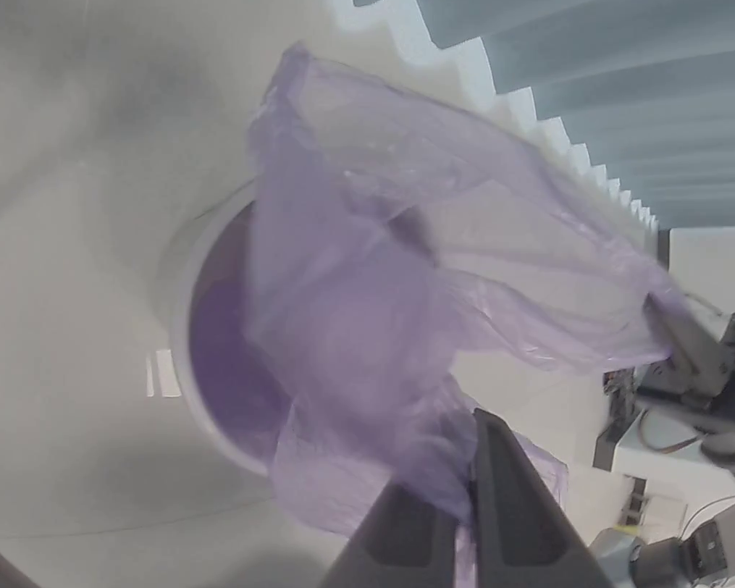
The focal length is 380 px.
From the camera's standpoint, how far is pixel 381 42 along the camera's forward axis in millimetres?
535

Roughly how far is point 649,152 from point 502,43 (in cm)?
69.9

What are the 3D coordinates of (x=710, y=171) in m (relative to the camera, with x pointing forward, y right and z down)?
(0.907, 1.179, -0.390)

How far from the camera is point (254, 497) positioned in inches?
19.56

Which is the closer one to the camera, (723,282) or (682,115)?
(682,115)

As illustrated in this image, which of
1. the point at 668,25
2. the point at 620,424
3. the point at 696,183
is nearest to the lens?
the point at 668,25

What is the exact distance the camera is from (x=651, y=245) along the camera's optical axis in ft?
6.05

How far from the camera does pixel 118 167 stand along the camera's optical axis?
365mm

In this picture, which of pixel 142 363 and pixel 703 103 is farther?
pixel 703 103

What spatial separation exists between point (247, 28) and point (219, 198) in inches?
8.76

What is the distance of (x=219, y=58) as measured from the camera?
1.318ft

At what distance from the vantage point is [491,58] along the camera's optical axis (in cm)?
63.9

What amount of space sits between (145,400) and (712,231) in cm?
266.3

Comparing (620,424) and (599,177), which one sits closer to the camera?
(599,177)

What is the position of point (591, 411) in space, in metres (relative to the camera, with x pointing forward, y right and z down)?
(1.313, 0.857, 0.503)

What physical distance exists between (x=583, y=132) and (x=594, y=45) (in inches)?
18.21

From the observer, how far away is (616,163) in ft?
3.47

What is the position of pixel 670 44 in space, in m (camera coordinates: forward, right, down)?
(0.390, 0.479, -0.396)

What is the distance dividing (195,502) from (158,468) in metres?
0.07

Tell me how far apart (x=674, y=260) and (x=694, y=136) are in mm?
1574

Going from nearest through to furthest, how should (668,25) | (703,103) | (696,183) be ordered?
(668,25) → (703,103) → (696,183)

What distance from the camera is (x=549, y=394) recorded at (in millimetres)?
1029

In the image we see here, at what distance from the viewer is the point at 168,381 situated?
42.7 centimetres
